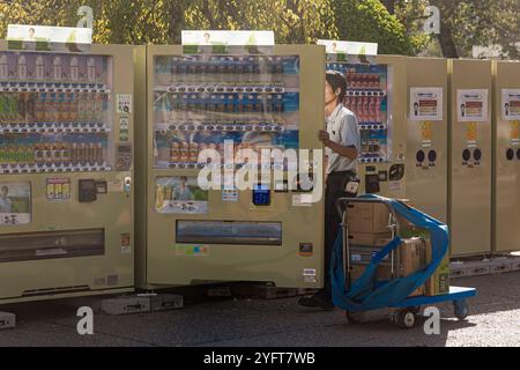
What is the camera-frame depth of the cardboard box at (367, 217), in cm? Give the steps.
Edge pixels: (345, 216), (389, 216)
Actual size parallel to the image plane ≈ 38.5 cm
Apparent size = 389 - 345 = 44 px
Focal length ≈ 1040 px
Depth = focal length * actual size / apparent size = 1040 * 38.5 / 44 = 910.0 cm
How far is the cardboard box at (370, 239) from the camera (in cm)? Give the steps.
Edge pixels: (348, 238), (391, 238)
Actual size parallel to the image plane ≈ 37.8 cm
Apparent size = 391 - 348 = 43 px
Depth = focal length * actual size / apparent size = 1040 * 37.8 / 43 = 914.2 cm
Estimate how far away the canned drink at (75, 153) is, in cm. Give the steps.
Edge pixels: (75, 143), (75, 163)
Actual size parallel to the image plane ≈ 18.0 cm
Apparent size = 163 - 143 = 20 px
Depth = focal length * actual size / apparent size = 1040 * 18.0 / 20 = 936.0 cm
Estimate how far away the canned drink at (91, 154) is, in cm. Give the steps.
Edge pixels: (92, 143), (90, 163)
Actual size parallel to the image plane ≈ 17.8 cm
Apparent size = sqrt((92 - 90)^2 + (163 - 143)^2) = 20 px
Depth = focal length * actual size / apparent size = 1040 * 17.8 / 20 = 925.6 cm
